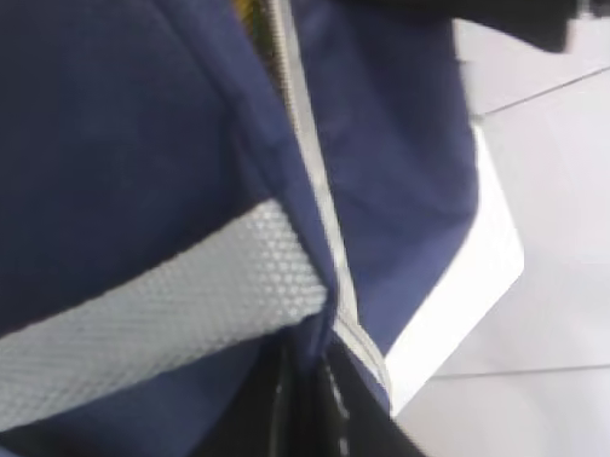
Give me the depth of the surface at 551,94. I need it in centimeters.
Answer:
Somewhere near 74.8cm.
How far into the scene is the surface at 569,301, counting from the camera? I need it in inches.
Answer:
The depth is 32.2in.
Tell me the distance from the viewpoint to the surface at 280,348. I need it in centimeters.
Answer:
That's 10.8cm.
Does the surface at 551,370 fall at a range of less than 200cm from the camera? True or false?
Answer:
True.
